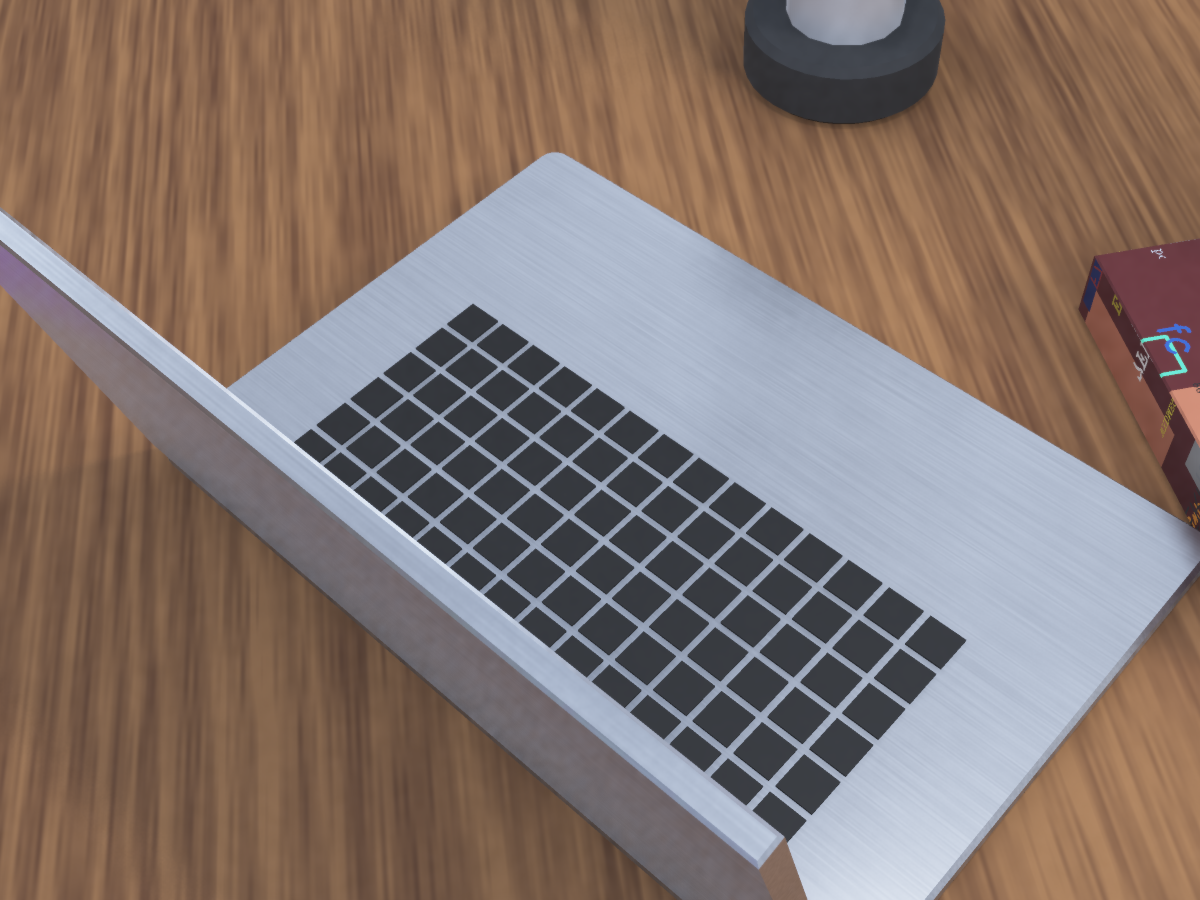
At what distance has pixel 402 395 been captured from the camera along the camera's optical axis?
640mm

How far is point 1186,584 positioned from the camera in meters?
0.567

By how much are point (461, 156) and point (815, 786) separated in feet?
1.246

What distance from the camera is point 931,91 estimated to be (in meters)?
0.767

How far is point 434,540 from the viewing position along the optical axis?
593 millimetres

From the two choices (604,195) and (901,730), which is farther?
(604,195)

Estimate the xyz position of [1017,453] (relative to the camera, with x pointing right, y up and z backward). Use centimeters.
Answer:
(16.9, -0.1, -60.7)

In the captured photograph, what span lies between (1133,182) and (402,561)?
0.513 meters

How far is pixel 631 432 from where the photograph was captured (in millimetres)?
622

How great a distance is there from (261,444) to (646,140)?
44.1cm

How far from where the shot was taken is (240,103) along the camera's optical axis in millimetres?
787

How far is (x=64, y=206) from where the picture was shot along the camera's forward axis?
0.744 meters

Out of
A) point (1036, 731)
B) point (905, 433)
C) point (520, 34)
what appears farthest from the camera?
point (520, 34)

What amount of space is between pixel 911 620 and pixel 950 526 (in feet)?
0.156

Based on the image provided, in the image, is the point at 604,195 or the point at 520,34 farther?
the point at 520,34

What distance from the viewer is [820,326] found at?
65.5 centimetres

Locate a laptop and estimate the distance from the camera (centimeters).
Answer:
(669, 535), 59.1 centimeters

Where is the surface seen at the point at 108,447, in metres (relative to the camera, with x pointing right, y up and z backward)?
(-0.212, 0.001, -0.647)
